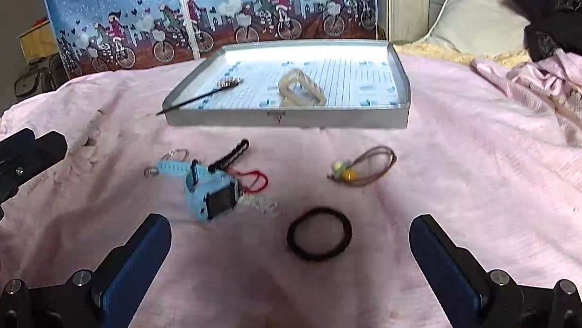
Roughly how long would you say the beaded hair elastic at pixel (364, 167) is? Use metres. Best guess, 0.070 m.
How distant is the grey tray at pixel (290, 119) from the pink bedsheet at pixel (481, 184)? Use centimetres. They're about 23.5 cm apart.
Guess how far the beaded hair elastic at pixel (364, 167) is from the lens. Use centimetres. I'd estimate 29.1 cm.
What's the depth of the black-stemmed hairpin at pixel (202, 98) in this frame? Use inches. Maybe 18.3 in.
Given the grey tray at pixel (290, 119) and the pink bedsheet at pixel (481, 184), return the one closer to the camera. The pink bedsheet is closer to the camera.
